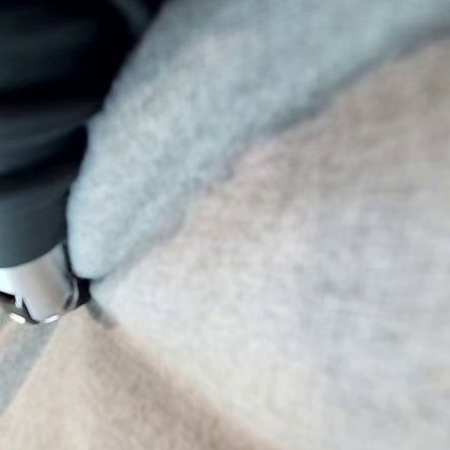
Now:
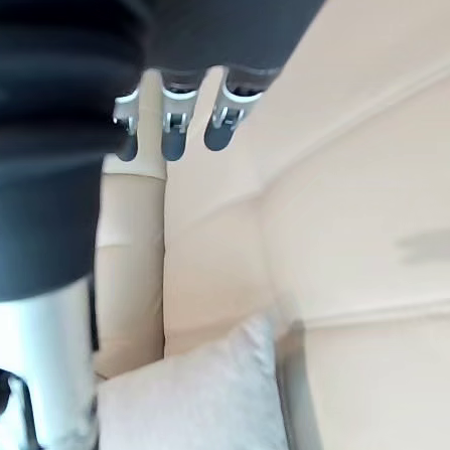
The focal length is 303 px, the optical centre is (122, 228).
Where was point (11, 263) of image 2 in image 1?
moved
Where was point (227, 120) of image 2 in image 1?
moved
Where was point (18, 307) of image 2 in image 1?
moved
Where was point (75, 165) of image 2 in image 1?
on the gripper
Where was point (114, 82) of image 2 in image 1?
on the gripper
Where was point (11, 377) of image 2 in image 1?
moved
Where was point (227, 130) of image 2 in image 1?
moved
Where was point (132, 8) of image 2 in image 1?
on the gripper
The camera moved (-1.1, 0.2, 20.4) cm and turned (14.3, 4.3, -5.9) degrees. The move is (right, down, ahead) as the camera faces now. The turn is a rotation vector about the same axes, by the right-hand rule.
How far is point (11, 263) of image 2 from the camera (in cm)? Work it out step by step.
Match in image 1: it moved, so can't triangulate
Depth ≈ 7.7 cm
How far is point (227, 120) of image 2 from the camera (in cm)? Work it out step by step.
Match in image 1: it moved, so can't triangulate
Depth ≈ 13.5 cm
